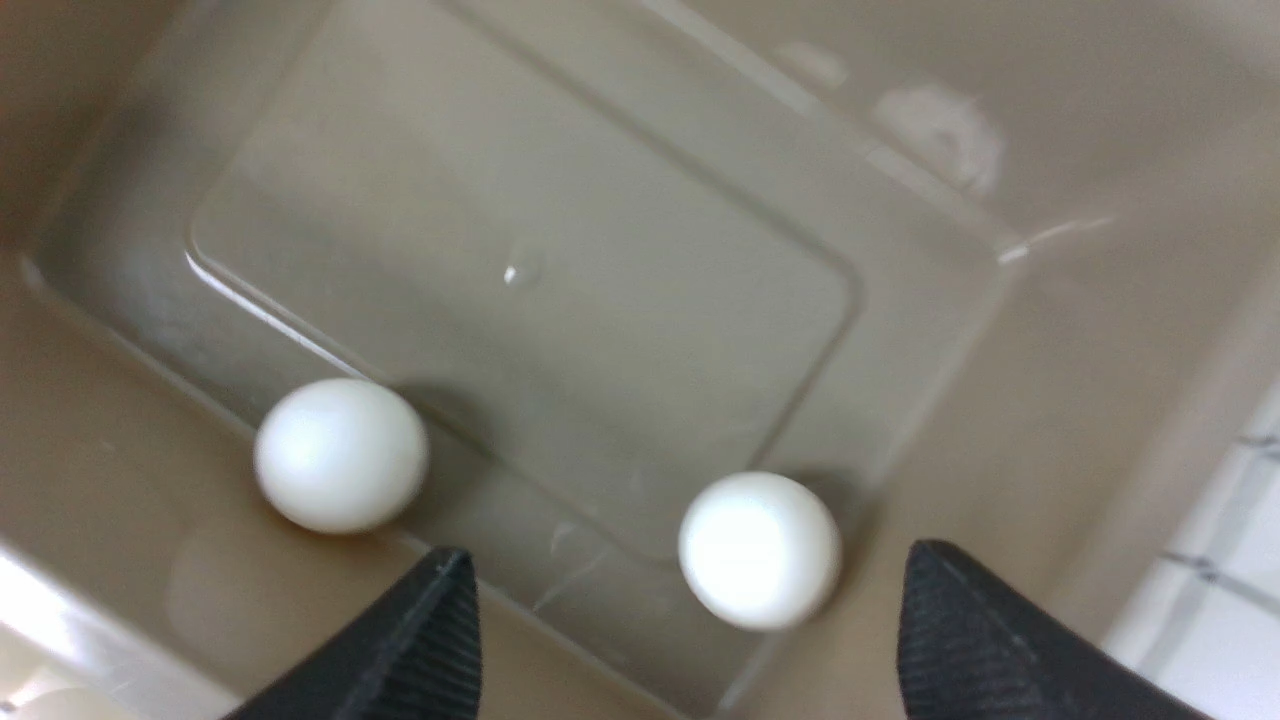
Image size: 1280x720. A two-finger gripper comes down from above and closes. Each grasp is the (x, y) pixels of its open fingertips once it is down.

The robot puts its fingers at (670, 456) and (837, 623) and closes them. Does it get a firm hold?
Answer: No

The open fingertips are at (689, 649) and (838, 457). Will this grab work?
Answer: Yes

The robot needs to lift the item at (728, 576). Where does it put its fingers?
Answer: [[677, 627], [824, 458]]

